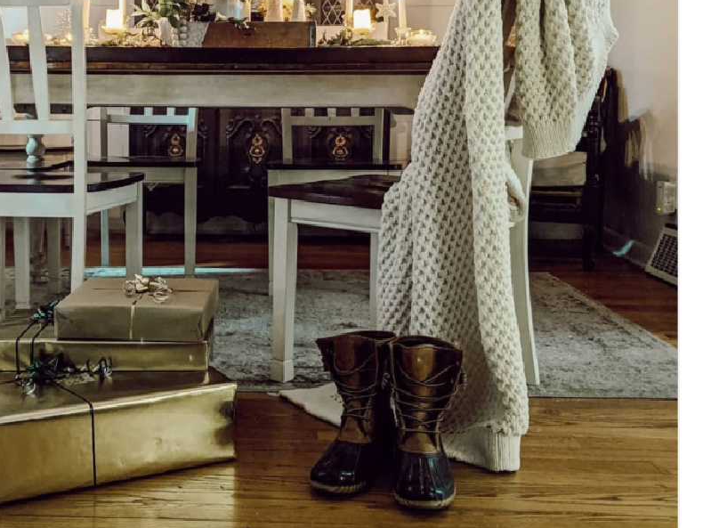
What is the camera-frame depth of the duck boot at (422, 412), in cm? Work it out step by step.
Opposite edges: (426, 336), (426, 510)
Physical size across the view: about 26.0 cm
Apparent size = 510 - 336 = 174 px
Focal length: about 890 px
Distance = focal length * physical size / apparent size = 890 * 26.0 / 174 = 133.0 cm
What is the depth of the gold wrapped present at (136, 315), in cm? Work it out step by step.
Opposite edges: (55, 311), (216, 311)
Physical size across the view: about 27.6 cm
Apparent size = 216 - 55 = 161 px
Distance = focal length * physical size / apparent size = 890 * 27.6 / 161 = 152.6 cm
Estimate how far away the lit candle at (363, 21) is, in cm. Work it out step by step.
Opposite edges: (362, 7), (362, 35)
Physical size across the view: about 11.7 cm
Apparent size = 35 - 7 = 28 px
Distance = focal length * physical size / apparent size = 890 * 11.7 / 28 = 371.9 cm
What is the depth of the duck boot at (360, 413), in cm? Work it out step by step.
Opposite edges: (357, 331), (350, 495)
Physical size across the view: about 25.9 cm
Apparent size = sqrt((357 - 350)^2 + (495 - 331)^2) = 164 px
Distance = focal length * physical size / apparent size = 890 * 25.9 / 164 = 140.6 cm
